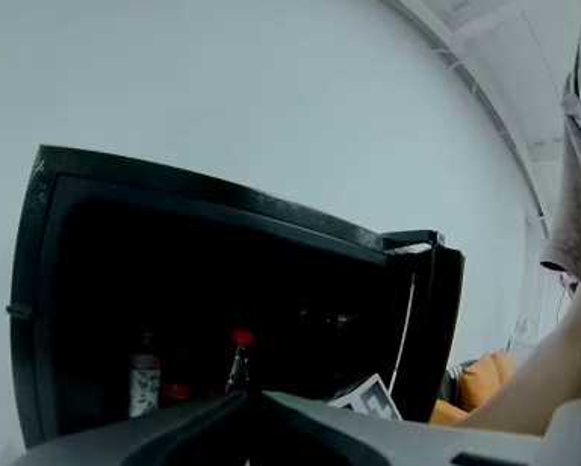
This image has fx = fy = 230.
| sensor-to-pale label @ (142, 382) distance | 11.4 inches |
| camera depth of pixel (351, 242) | 8.7 inches |
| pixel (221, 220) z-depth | 6.2 inches |
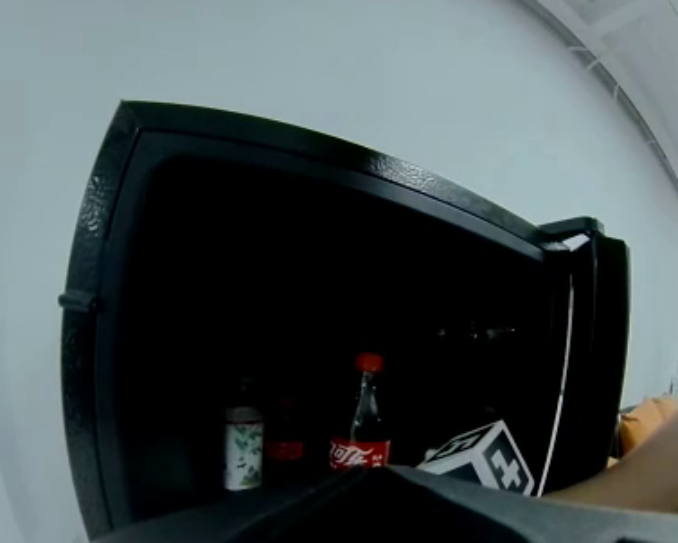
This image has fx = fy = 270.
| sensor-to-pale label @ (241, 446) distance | 12.8 inches |
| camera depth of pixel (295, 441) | 13.9 inches |
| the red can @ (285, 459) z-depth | 13.5 inches |
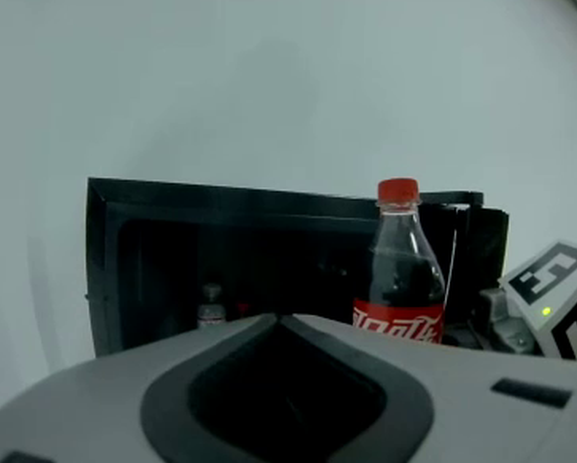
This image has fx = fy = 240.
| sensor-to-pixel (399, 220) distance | 6.1 inches |
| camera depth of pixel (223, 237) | 18.8 inches |
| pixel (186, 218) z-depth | 7.6 inches |
